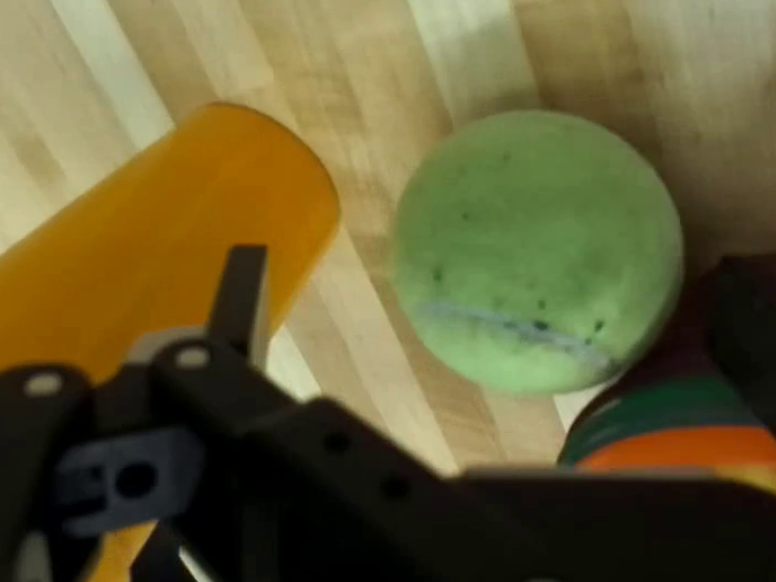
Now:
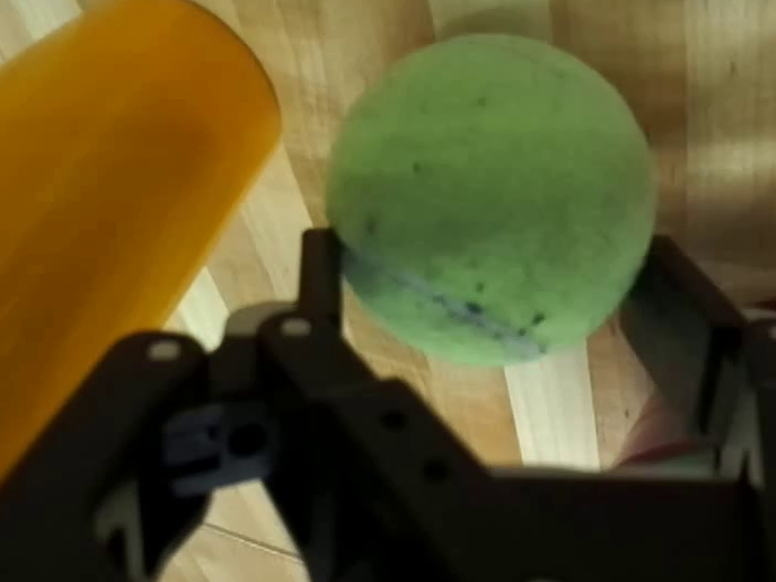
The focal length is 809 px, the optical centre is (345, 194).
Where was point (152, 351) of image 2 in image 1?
on the gripper
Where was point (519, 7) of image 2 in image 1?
[515, 96]
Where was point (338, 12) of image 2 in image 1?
[373, 113]
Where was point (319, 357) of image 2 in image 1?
on the gripper
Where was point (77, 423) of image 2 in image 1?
on the gripper
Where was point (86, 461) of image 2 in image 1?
on the gripper
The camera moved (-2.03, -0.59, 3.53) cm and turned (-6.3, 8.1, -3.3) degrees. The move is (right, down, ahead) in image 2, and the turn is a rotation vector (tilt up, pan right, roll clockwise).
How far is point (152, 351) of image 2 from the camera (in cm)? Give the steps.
Match in image 1: it moves with the camera, so can't triangulate
Estimated depth: about 11.1 cm
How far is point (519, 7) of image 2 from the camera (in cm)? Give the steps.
Match in image 1: (515, 96)
Lens distortion: small
Without the rotation = (515, 96) rotated by (6.3, -8.1, 3.3) degrees = (408, 14)
Shift in x = 408 - 519 = -111 px
Pixels from centre = 408 - 345 = 63 px
Depth = (focal length * move right - pixels from centre * move ahead) / shift = (809 * (-2.03) - 63 * 3.53) / (-111) = (-1642.27 - 222.39) / (-111) = -1864.66 / (-111) = 16.8 cm
